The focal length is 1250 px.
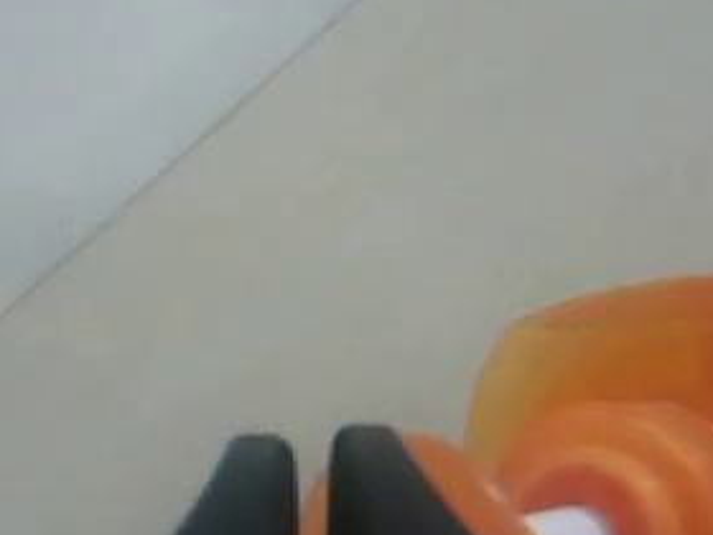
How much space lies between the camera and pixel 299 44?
0.493 m

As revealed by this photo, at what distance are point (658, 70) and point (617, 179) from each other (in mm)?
49

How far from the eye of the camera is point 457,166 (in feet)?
1.477

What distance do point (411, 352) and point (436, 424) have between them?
0.089ft

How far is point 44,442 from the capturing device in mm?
426

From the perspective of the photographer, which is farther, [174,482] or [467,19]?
[467,19]

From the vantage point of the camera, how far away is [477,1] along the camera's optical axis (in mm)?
486

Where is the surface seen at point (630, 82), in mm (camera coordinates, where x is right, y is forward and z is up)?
(99, 455, 67)

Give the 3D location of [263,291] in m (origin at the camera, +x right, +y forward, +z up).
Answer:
(-0.033, 0.439, -0.009)

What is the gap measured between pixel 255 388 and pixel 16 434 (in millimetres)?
85

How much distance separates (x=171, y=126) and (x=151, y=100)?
15 mm

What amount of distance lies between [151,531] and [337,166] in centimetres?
14.7

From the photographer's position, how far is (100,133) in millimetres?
455

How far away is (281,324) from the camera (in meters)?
0.431

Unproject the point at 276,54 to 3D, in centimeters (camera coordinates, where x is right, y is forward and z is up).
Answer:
(-3.2, 49.0, 8.4)

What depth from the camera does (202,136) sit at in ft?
1.571

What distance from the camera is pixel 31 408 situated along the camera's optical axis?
434 millimetres

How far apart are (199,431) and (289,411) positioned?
31 millimetres

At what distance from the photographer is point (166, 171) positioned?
47.3 centimetres
